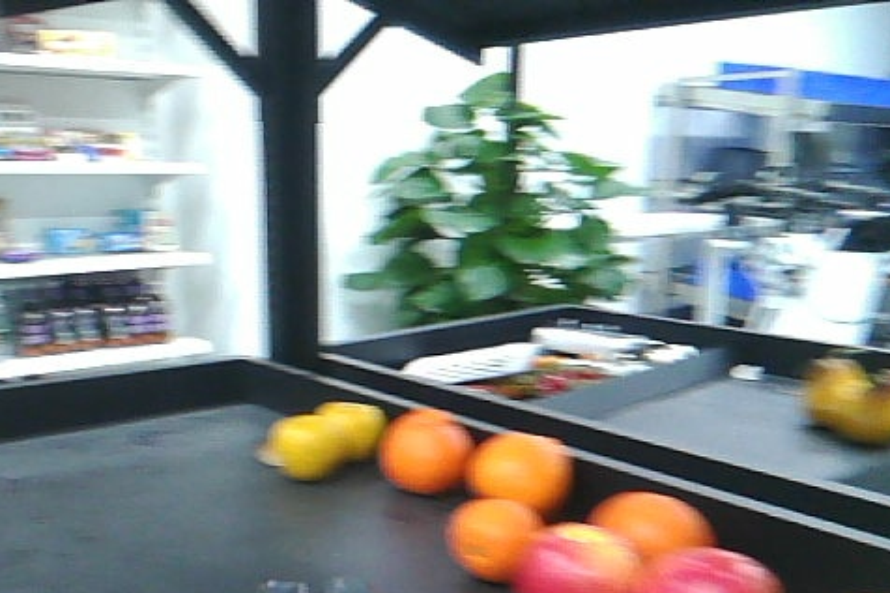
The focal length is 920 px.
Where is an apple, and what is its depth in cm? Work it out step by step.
Location: (573, 578)
Opposite edges: (515, 577), (628, 592)
Span in the image = sqrt((628 - 515)^2 + (592 - 577)^2) = 114 px
Real span: about 8.3 cm
Distance = focal length * real span / span in the image = 920 * 8.3 / 114 = 67.0 cm
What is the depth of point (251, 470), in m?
1.118
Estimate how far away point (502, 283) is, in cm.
260.4
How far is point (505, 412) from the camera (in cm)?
115.6
